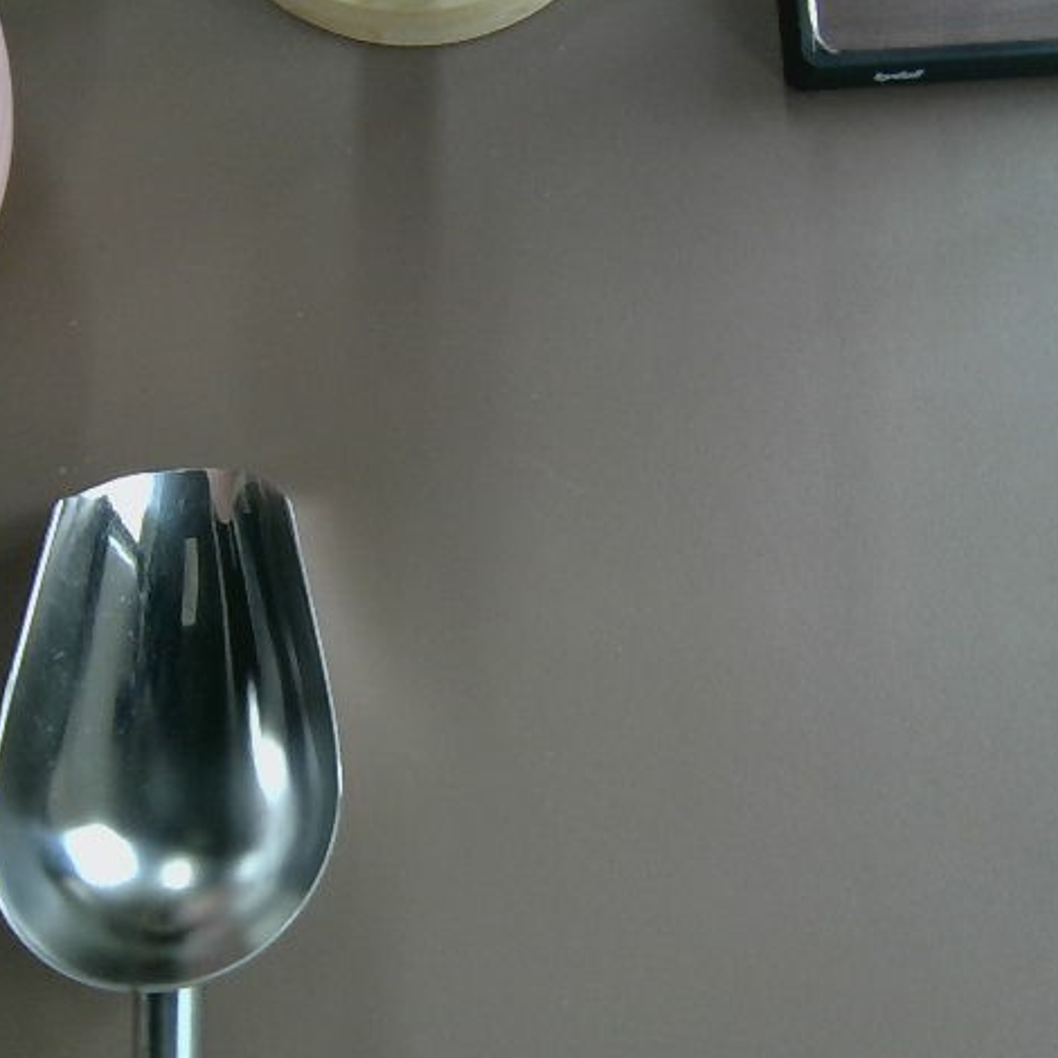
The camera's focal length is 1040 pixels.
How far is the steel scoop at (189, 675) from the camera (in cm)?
28.5
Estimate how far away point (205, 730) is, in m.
0.295
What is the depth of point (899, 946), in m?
0.323
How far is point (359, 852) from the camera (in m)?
0.320
